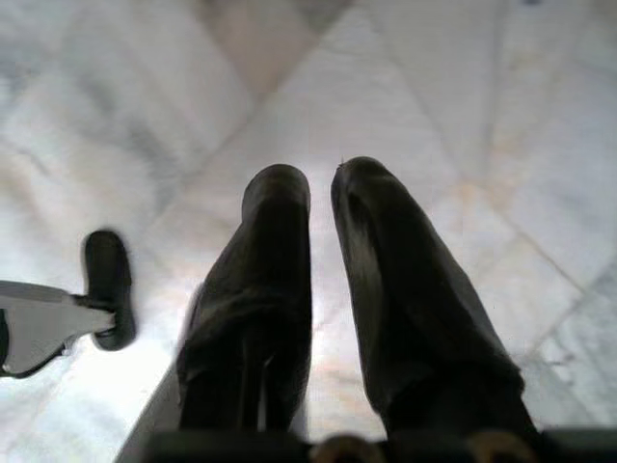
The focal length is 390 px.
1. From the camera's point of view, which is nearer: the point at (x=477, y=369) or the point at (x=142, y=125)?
the point at (x=477, y=369)
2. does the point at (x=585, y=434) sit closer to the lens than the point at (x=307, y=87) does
yes
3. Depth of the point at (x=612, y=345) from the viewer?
67.8 centimetres
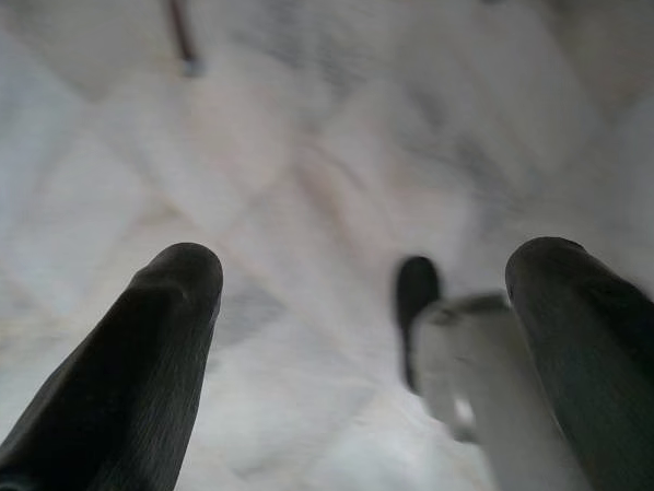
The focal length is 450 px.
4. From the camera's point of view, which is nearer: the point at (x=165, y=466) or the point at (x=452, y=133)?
the point at (x=165, y=466)
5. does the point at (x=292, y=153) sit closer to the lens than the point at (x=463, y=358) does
no
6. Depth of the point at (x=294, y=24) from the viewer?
59.5 centimetres
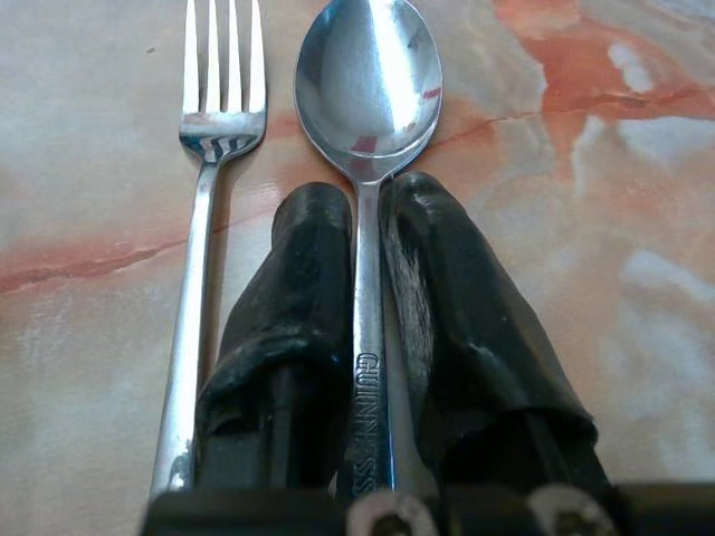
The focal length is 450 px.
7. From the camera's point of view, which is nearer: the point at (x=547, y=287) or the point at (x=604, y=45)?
the point at (x=547, y=287)
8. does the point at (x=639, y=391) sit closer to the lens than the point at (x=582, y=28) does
yes
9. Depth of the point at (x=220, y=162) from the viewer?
11.4 centimetres
